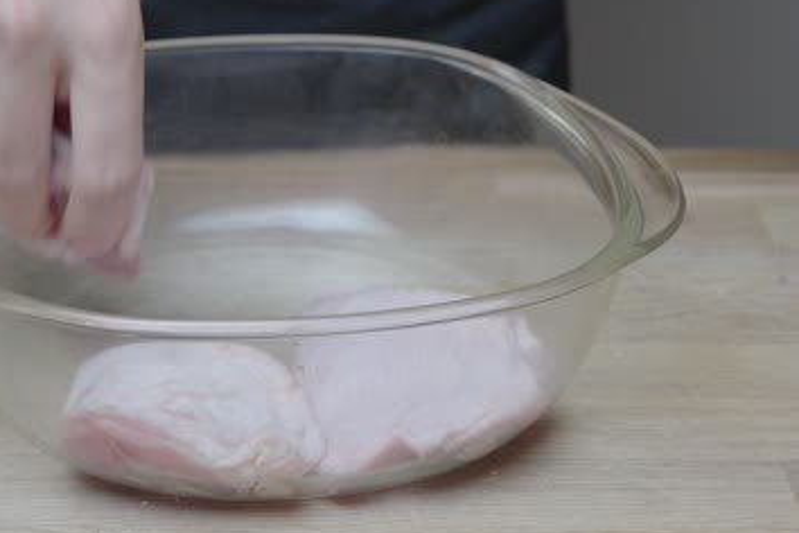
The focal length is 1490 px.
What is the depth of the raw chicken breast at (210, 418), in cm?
58.3
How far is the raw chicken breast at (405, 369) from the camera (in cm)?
59.6
